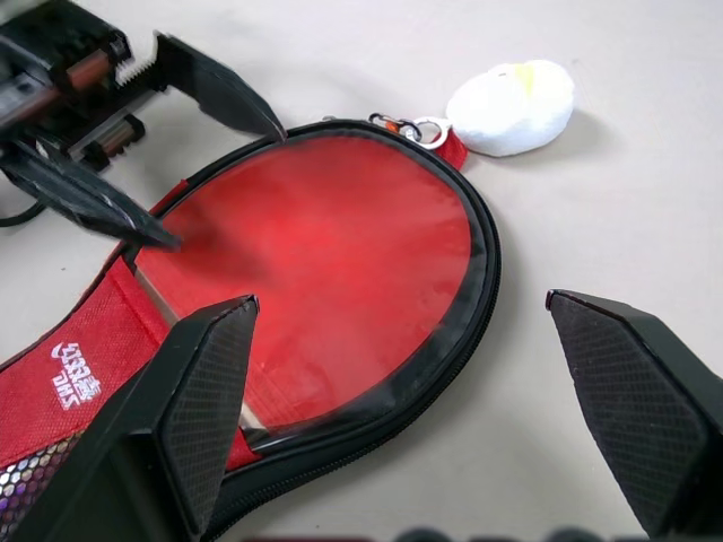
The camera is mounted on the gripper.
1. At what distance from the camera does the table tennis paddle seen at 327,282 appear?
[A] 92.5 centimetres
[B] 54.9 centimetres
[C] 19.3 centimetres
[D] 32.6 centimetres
[C] 19.3 centimetres
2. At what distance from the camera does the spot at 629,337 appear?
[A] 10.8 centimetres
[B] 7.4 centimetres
[B] 7.4 centimetres
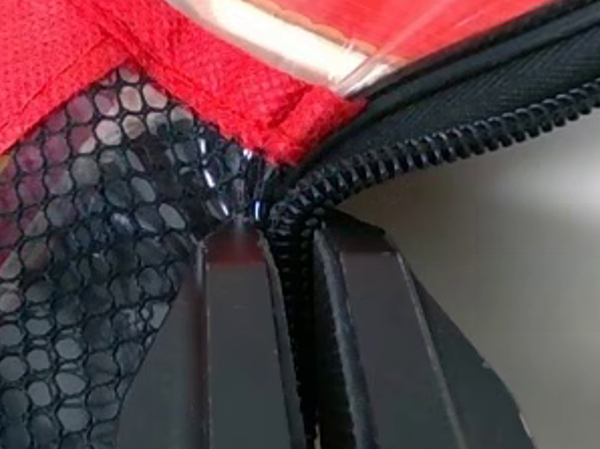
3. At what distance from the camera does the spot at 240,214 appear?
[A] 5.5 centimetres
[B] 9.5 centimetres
[B] 9.5 centimetres
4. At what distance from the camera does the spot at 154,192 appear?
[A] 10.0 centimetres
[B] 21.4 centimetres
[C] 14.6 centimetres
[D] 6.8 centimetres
[A] 10.0 centimetres
